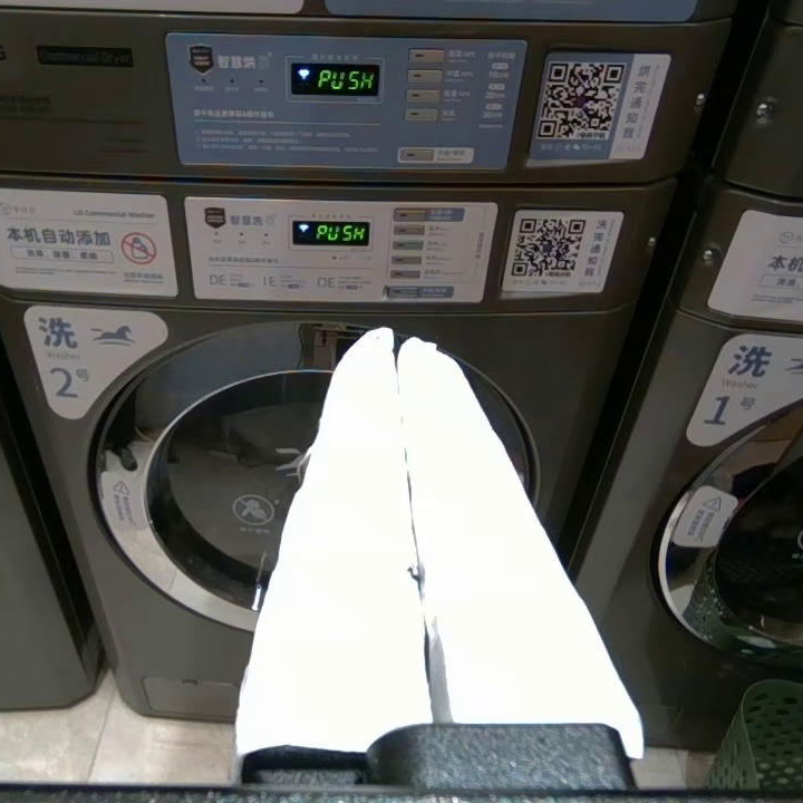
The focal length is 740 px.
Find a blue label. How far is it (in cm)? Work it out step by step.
Position in the image: (290, 102)
Edge pixels: (173, 99), (515, 106)
Size in the image = √((515 − 173)² + (106 − 99)²) = 342 px
Actual size ≈ 28.0 cm
Depth = focal length × actual size ÷ size in the image = 740 × 28.0 ÷ 342 = 60.6 cm
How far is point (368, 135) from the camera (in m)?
0.612
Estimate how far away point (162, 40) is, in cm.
56.8
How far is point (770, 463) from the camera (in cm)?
82.3
